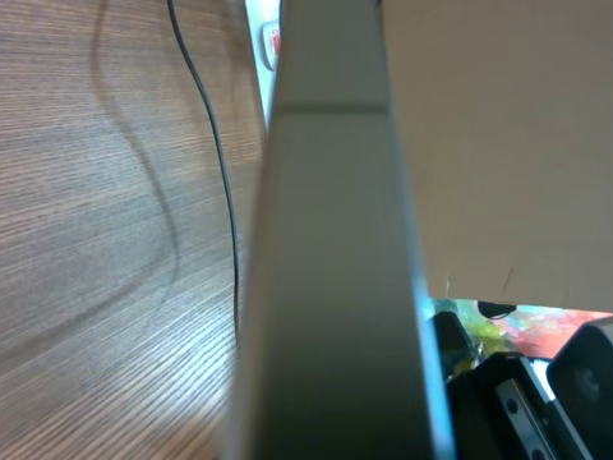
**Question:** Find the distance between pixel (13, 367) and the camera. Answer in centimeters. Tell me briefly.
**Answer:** The depth is 27.0 cm.

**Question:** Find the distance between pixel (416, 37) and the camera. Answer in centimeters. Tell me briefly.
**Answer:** The depth is 74.3 cm.

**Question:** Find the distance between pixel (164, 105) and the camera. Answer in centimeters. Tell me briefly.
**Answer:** The depth is 35.9 cm.

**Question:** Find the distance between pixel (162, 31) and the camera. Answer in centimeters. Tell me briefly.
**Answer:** The depth is 35.4 cm.

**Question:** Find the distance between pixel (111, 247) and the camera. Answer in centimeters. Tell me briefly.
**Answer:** The depth is 32.4 cm.

